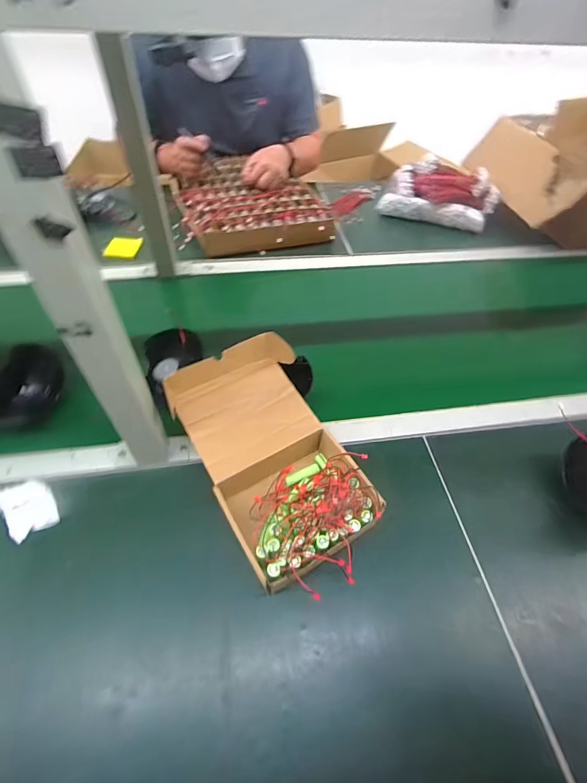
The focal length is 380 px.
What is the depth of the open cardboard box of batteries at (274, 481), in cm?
50.0
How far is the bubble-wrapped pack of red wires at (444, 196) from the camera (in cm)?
101.9
